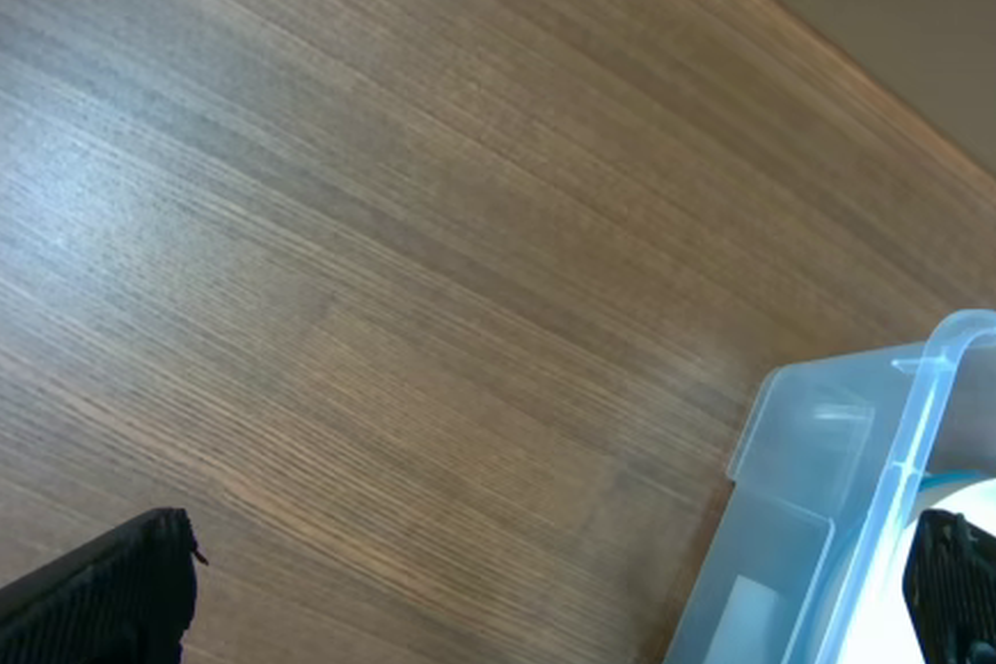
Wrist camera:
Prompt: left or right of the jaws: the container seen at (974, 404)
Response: right

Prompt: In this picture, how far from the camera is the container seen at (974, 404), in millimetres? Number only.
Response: 338

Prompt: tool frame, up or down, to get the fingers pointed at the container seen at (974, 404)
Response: down

